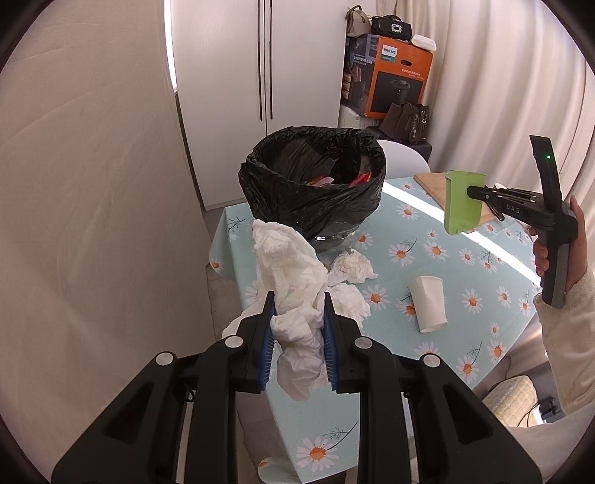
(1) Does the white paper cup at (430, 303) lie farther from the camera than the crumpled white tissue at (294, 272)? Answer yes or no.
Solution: yes
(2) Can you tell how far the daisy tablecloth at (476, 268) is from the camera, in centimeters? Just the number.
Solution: 43.7
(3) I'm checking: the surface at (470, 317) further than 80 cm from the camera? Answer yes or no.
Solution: no
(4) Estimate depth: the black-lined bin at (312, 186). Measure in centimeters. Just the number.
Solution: 30.2
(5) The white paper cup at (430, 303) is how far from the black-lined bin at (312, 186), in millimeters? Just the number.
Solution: 268
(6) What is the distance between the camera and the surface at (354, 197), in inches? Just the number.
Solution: 12.2
